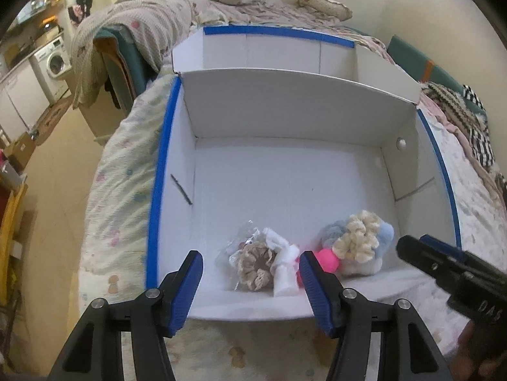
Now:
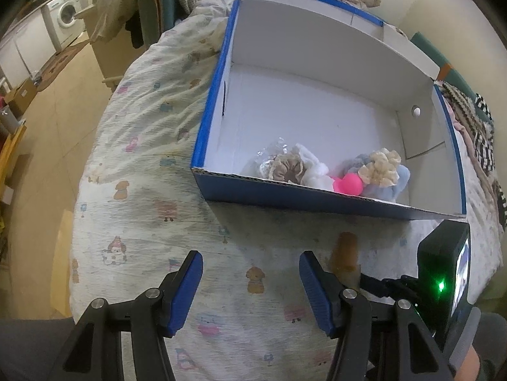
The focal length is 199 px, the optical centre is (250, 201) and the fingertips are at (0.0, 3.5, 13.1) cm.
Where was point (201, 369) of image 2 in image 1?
out of view
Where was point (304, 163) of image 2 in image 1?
[273, 250]
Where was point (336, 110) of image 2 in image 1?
[311, 169]
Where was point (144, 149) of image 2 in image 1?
[126, 244]
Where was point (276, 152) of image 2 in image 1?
[245, 238]
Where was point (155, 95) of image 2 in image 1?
[128, 185]
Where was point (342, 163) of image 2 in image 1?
[320, 232]
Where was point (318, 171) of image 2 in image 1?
[286, 258]
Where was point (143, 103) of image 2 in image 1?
[119, 194]
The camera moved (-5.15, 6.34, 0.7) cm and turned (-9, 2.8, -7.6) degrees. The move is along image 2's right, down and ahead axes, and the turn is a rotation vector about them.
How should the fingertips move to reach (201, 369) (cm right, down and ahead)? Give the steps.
Match in image 1: out of view, so can't triangulate
Depth by eye ≈ 14.8 cm
Right of the camera ≈ -5.1 cm
Down from the camera ≈ 17.4 cm
Offset = (right, down, depth) - fingertips = (-5.1, 17.4, 14.8) - (0.0, 3.5, 13.1) = (-5.1, 13.9, 1.7) cm
Would the fingertips close on that exact spot? no
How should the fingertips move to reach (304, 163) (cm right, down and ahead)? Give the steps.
Match in image 1: (273, 250)
Lens distortion: small
With the camera's turn undone = (273, 250) rotated by (9, -2.8, 7.6) degrees = (258, 220)
Parallax in y = 220 - 163 = 57 px
Pixels from centre = 220 - 201 = 19 px
Depth = (focal length * move down - pixels from centre * move ahead) / parallax = (199 * 6.34 - 19 * 0.7) / 57 = (1261.66 - 13.3) / 57 = 1248.36 / 57 = 21.9 cm
Right of the camera ≈ 6.1 cm
Down from the camera ≈ -4.3 cm
Offset = (right, down, depth) - fingertips = (6.1, -4.3, 21.9) - (0.0, 3.5, 13.1) = (6.1, -7.8, 8.8) cm
Would the fingertips close on that exact spot? no
